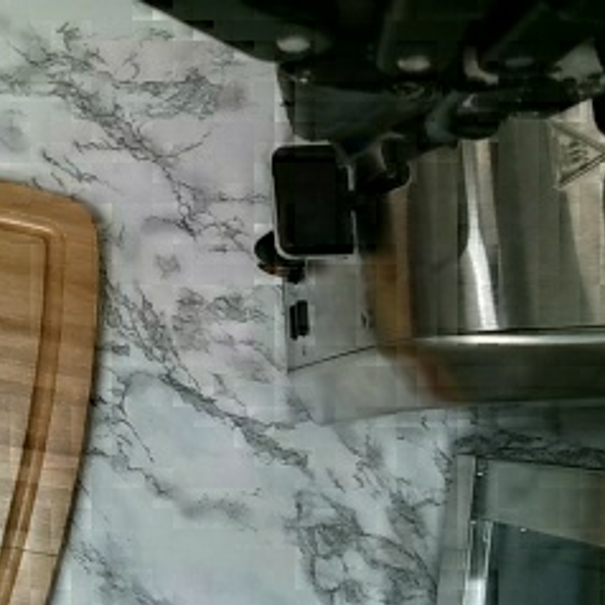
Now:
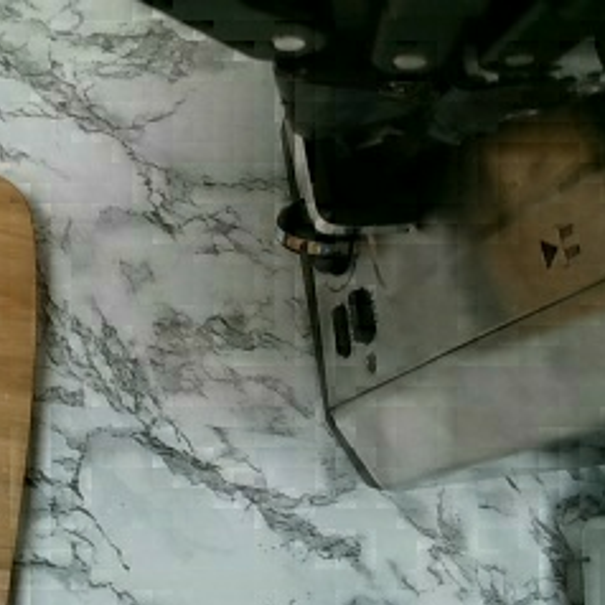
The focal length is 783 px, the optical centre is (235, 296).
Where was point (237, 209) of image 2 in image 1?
[242, 218]
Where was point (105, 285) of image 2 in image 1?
[145, 273]
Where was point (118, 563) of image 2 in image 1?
[146, 456]
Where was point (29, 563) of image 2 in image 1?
[90, 452]
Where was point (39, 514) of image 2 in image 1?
[98, 423]
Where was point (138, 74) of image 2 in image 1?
[177, 114]
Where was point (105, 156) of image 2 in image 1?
[150, 178]
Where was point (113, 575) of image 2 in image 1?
[143, 464]
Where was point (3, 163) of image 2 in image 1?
[80, 184]
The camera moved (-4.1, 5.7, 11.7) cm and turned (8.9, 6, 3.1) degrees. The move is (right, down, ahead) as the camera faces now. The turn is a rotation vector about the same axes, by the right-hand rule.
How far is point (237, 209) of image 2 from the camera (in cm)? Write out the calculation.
In image 1: (242, 218)
Lens distortion: small
Without the rotation = (242, 218) rotated by (-8.9, -6, -3.1) degrees = (159, 342)
Disparity in y = 342 − 209 = 133 px
Pixels from centre = 342 − 296 = 46 px
Depth = (focal length × move down − pixels from centre × move ahead) / disparity = (783 × 5.7 − 46 × 11.7) / 133 = (4463.1 − 538.2) / 133 = 3924.9 / 133 = 29.5 cm
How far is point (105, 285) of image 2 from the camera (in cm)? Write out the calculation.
In image 1: (145, 273)
Lens distortion: small
Without the rotation = (145, 273) rotated by (-8.9, -6, -3.1) degrees = (62, 403)
Disparity in y = 403 − 285 = 118 px
Pixels from centre = 403 − 296 = 107 px
Depth = (focal length × move down − pixels from centre × move ahead) / disparity = (783 × 5.7 − 107 × 11.7) / 118 = (4463.1 − 1251.9) / 118 = 3211.2 / 118 = 27.2 cm
